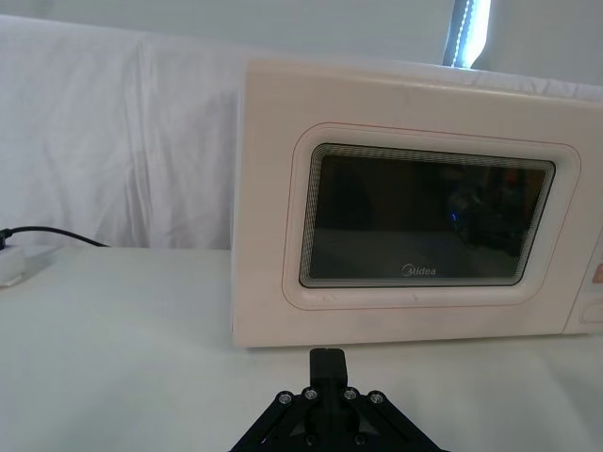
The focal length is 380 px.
Is pixel column 136, row 243 in excess of 11 inches from the lens? Answer yes or no.
yes
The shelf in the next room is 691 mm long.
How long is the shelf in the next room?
691 mm
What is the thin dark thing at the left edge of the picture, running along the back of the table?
It is a black cable.
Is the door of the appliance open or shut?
Shut
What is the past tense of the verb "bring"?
Brought
Say which is nearer to the lens: pixel column 26, row 256 or the door at column 424, row 226.
the door at column 424, row 226
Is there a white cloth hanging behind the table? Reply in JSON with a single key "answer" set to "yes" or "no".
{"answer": "yes"}
